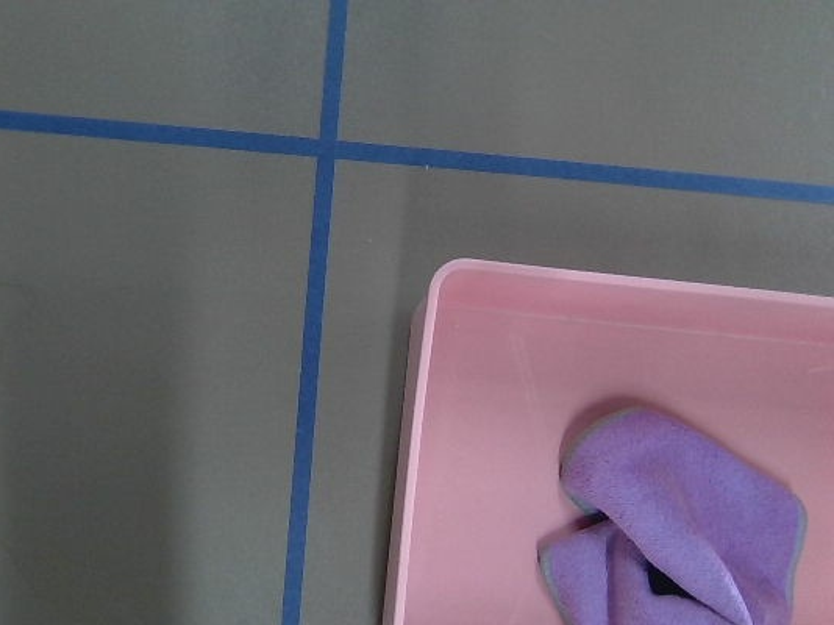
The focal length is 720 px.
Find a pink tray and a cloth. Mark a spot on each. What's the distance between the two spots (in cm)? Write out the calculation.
Pink tray: pixel (461, 514), depth ≈ 41.3 cm
Cloth: pixel (678, 571), depth ≈ 34.8 cm
Difference in the image plane ≈ 9.4 cm
Depth difference = 41.3 − 34.8 = 6.5 cm
Total distance = √(difference in the image plane² + depth difference²) = √(9.4² + 6.5²) = 11.4 cm
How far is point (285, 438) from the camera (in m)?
0.409
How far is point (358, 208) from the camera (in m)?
0.409
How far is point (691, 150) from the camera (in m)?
0.419
